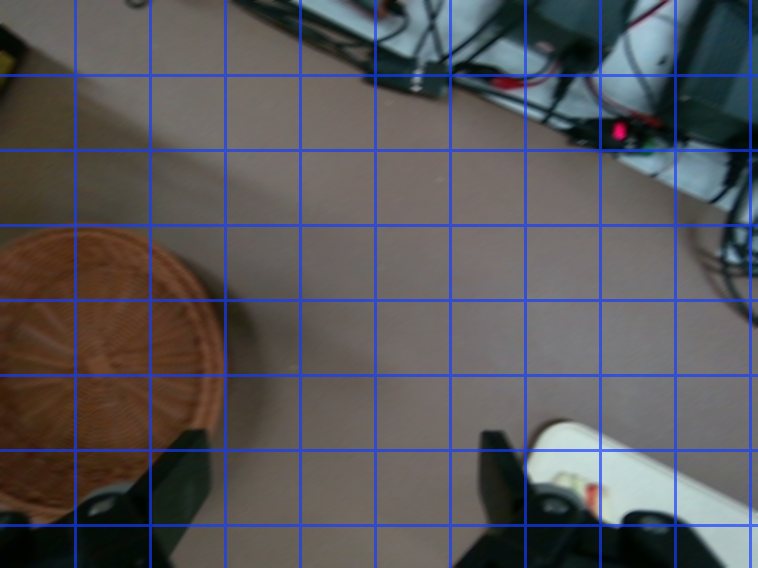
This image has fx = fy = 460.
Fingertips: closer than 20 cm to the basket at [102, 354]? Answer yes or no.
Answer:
No.
